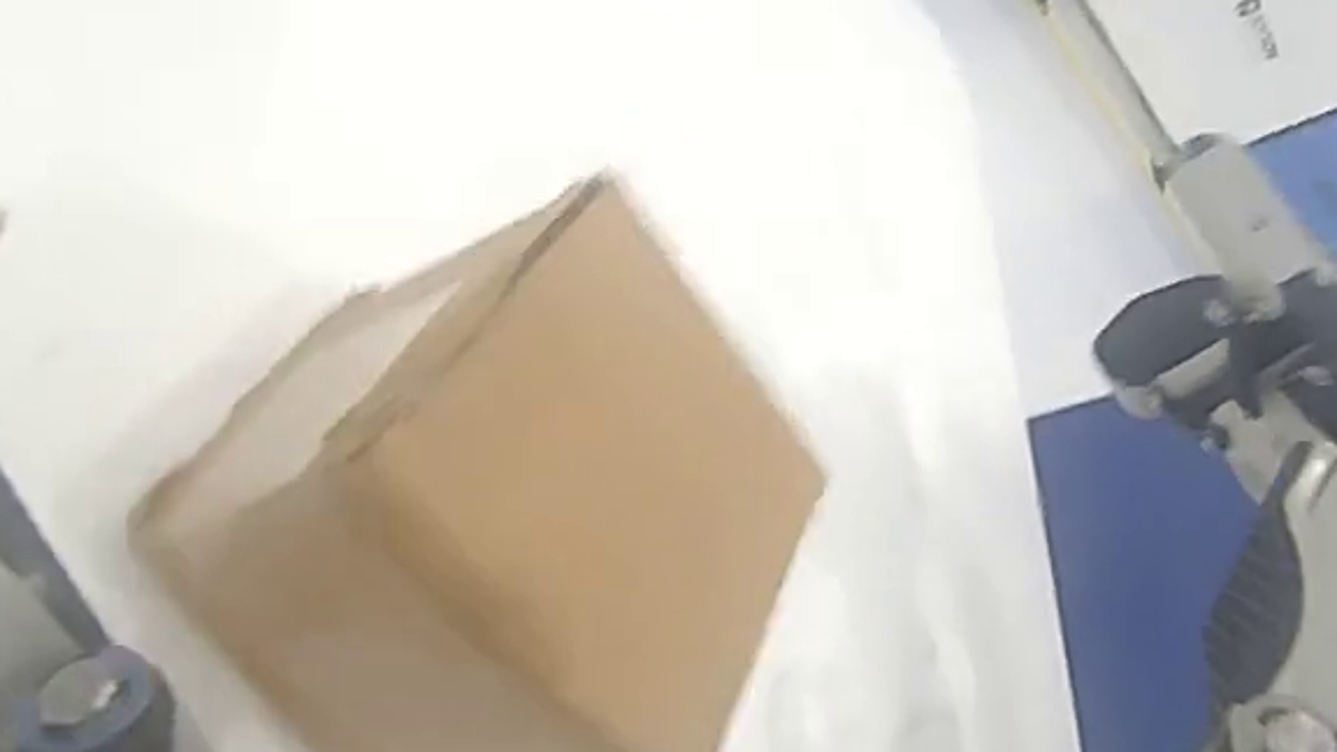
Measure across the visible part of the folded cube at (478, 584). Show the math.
Actual span ~ 10.9 cm
Edges: (298, 739), (744, 357)
Span in the image = sqrt((744 - 298)**2 + (739 - 357)**2) = 587 px
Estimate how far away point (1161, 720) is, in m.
0.620
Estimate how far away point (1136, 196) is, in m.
4.663
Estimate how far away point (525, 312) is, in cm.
17.6
